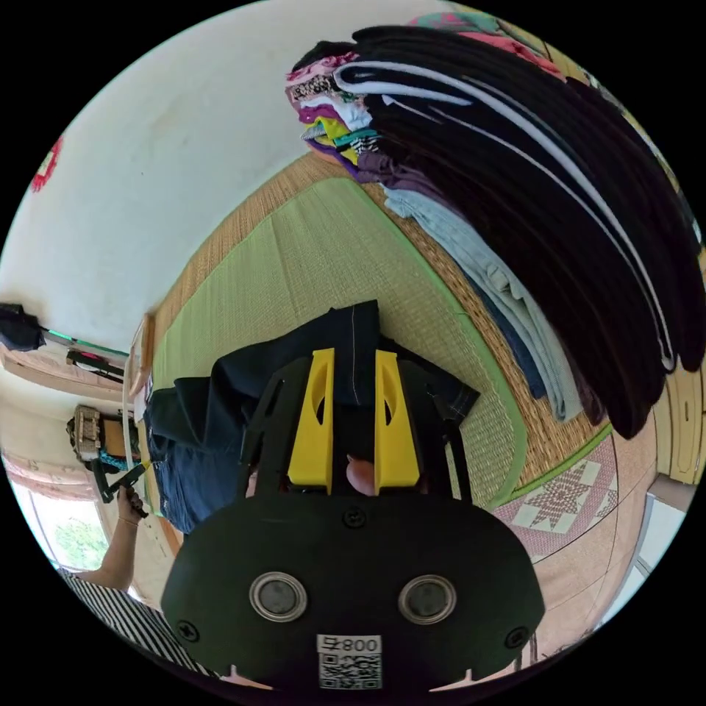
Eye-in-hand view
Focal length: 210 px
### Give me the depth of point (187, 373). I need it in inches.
21.0 inches

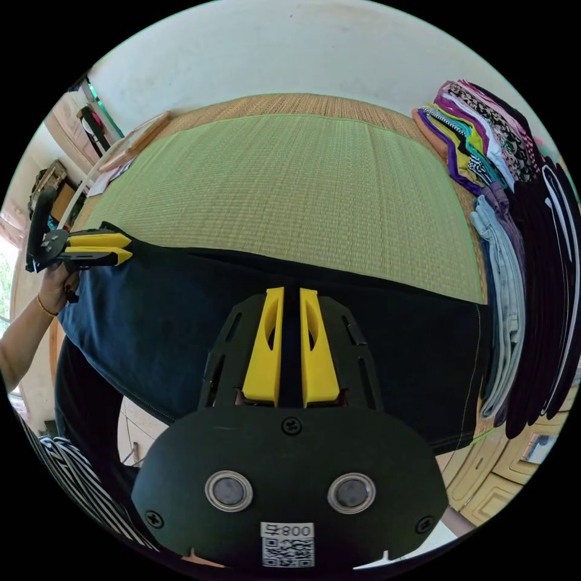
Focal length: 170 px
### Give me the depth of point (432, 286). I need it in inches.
5.7 inches

